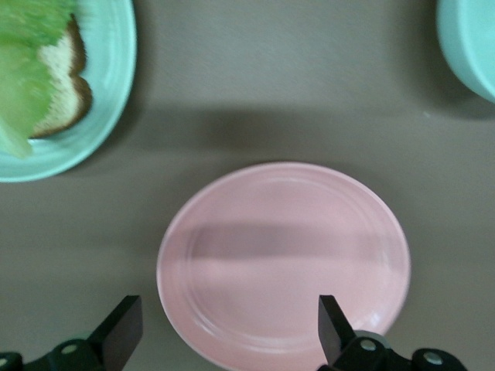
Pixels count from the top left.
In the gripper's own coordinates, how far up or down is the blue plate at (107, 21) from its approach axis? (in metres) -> Up 0.168 m.
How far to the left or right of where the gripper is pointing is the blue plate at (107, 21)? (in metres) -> Left 0.083 m.
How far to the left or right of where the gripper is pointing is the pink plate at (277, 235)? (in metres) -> Right 0.033 m.
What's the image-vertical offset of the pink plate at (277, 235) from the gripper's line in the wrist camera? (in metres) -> Up 0.016 m.
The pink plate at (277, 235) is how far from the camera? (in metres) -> 0.248 m.
